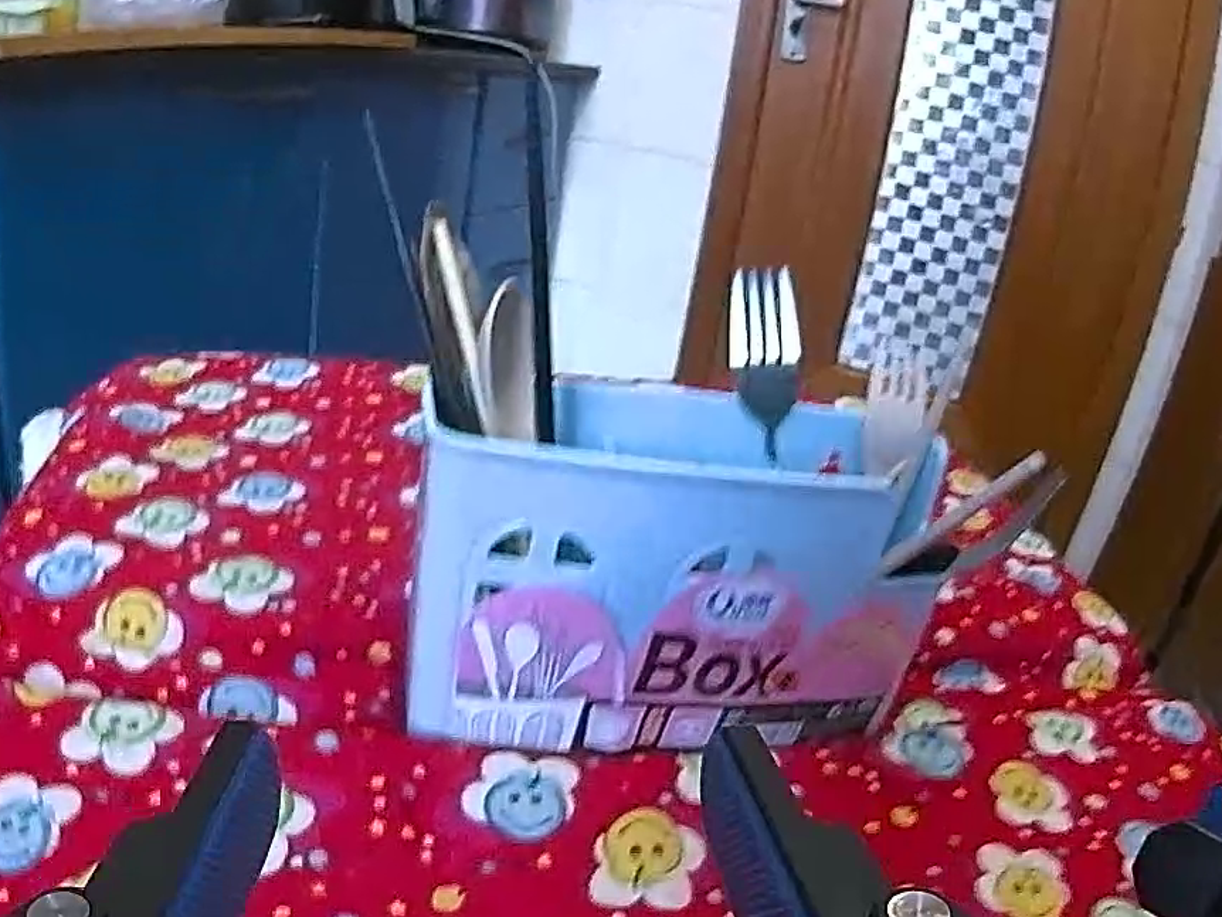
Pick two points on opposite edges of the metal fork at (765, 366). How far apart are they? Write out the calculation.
Real size ~ 6.6 cm
Edge pixels: (765, 269), (765, 448)
Apparent size = 448 - 269 = 179 px
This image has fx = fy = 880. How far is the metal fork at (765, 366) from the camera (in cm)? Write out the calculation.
Depth = focal length * real size / apparent size = 880 * 6.6 / 179 = 32.4 cm
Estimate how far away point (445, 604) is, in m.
0.269
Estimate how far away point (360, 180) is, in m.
1.052
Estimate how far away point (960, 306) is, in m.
1.411
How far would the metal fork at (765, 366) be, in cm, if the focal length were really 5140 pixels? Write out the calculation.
Depth = focal length * real size / apparent size = 5140 * 6.6 / 179 = 189.5 cm
